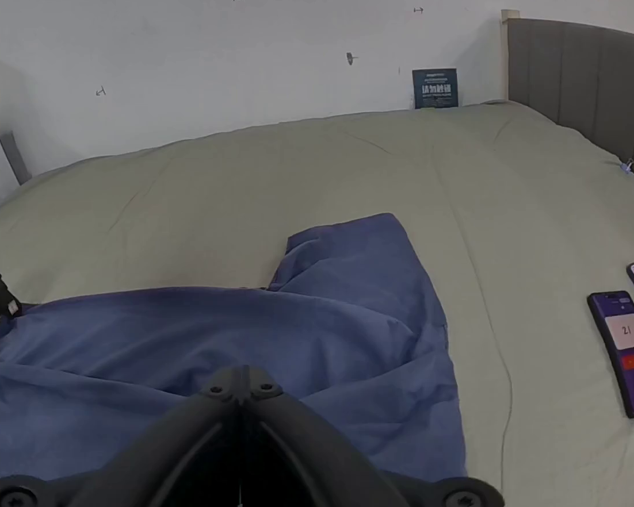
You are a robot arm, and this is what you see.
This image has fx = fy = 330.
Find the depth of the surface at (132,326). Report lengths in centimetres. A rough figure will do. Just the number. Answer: 32
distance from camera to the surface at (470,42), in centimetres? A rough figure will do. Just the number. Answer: 97
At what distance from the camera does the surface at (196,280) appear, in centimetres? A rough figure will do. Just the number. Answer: 42
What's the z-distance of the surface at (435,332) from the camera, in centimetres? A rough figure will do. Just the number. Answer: 30
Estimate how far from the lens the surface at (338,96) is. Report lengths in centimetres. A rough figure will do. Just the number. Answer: 109
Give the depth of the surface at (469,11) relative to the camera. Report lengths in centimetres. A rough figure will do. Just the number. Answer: 90
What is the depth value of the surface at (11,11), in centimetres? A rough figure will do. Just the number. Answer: 68
